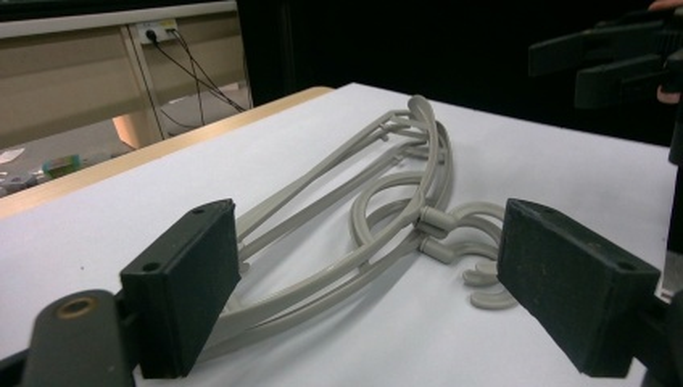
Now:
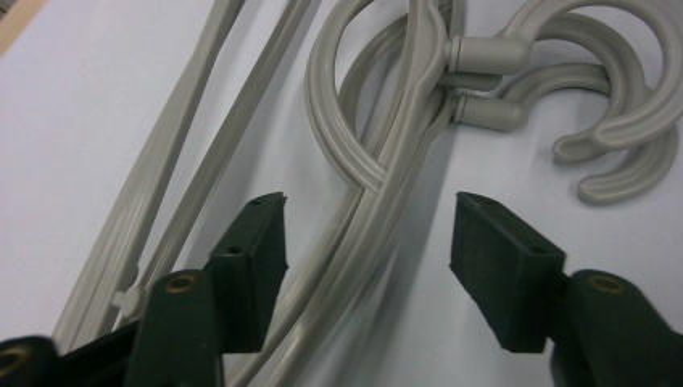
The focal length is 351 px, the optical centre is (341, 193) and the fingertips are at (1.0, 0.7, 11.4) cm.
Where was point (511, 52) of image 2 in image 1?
[448, 219]
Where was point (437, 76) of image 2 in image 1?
[413, 217]
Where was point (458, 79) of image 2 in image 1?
[424, 227]
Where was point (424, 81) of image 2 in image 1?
[406, 217]
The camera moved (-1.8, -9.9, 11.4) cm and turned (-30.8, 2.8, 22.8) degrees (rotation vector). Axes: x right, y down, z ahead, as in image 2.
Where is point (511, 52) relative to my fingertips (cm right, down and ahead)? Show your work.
Match in image 1: (448, 219)
Lens distortion: small
With the camera's turn undone = (448, 219) rotated by (30.8, -2.8, -22.8) degrees = (405, -25)
Shift in x = 405 − 511 = -106 px
Pixels from centre = 405 − 341 = 64 px
Depth = (focal length × move right − pixels from centre × move ahead) / shift = (351 × (-1.8) − 64 × 11.4) / (-106) = (-631.8 − 729.6) / (-106) = -1361.4 / (-106) = 12.8 cm
Right of the camera = (x − centre x) × depth / focal length = (511 − 341) × 12.8 / 351 = 6.2 cm
Down from the camera = (y − centre y) × depth / focal length = (52 − 193) × 12.8 / 351 = -5.1 cm
Offset = (right, down, depth) − fingertips = (6.2, -5.1, 12.8) − (1.0, 0.7, 11.4) = (5.2, -5.8, 1.4) cm
Between the fingers? no
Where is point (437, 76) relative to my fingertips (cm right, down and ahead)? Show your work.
Match in image 1: (413, 217)
Lens distortion: small
With the camera's turn undone = (413, 217) rotated by (30.8, -2.8, -22.8) degrees = (367, -11)
Shift in y = -11 − 76 = -87 px
Pixels from centre = -11 − 193 = -204 px
Depth = (focal length × move down − pixels from centre × move ahead) / shift = (351 × (-9.9) − (-204) × 11.4) / (-87) = (-3474.9 − (-2325.6)) / (-87) = -1149.3 / (-87) = 13.2 cm
Right of the camera = (x − centre x) × depth / focal length = (437 − 341) × 13.2 / 351 = 3.6 cm
Down from the camera = (y − centre y) × depth / focal length = (76 − 193) × 13.2 / 351 = -4.4 cm
Offset = (right, down, depth) − fingertips = (3.6, -4.4, 13.2) − (1.0, 0.7, 11.4) = (2.6, -5.1, 1.8) cm
Between the fingers? no
